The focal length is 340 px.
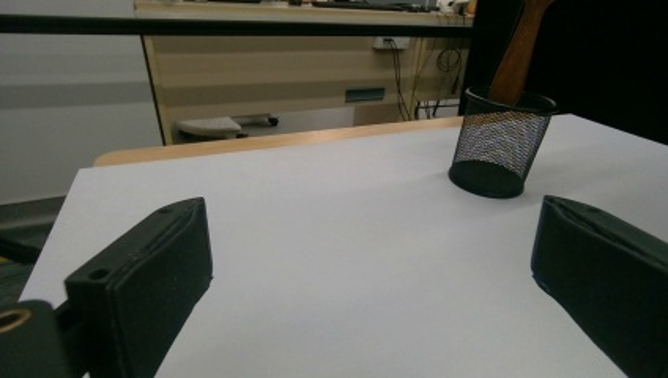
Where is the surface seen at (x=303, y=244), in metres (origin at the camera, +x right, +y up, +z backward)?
(-0.026, -0.045, -0.279)

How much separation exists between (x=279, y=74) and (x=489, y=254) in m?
1.330

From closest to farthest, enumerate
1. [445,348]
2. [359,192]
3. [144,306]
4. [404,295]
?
[144,306] < [445,348] < [404,295] < [359,192]

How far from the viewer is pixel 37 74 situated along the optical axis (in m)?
1.082

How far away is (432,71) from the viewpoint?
66.79 inches

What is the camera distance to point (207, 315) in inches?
8.41

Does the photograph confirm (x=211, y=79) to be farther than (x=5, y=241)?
Yes

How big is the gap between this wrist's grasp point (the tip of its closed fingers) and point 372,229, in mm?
193

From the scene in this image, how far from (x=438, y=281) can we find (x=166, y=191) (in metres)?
0.268

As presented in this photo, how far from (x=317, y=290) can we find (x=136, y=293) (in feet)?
0.607

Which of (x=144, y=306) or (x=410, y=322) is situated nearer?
(x=144, y=306)

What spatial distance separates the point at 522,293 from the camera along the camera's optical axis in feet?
0.800

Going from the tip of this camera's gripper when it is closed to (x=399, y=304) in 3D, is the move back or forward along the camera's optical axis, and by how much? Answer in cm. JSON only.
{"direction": "forward", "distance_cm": 11.6}

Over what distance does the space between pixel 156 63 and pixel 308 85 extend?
0.600 metres

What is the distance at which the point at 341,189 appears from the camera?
0.361m

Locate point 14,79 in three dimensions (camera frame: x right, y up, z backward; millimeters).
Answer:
(-1003, 344, -1067)

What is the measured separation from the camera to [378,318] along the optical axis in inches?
8.61

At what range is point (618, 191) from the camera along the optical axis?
39.1 centimetres

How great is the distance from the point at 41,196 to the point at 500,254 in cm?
156.0

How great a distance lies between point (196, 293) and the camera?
8.3 cm

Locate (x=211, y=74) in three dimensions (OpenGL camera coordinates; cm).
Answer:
(-48.1, 44.9, -133.6)

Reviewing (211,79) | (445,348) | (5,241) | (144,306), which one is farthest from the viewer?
(211,79)

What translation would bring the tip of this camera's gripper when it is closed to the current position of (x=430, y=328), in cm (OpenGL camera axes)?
(5.1, -8.0, -10.1)

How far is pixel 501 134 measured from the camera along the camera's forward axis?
334 millimetres

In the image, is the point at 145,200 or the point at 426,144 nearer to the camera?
the point at 145,200

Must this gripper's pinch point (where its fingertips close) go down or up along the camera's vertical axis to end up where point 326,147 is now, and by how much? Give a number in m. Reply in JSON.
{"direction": "up", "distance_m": 0.063}

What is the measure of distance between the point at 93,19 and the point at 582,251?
1106 millimetres
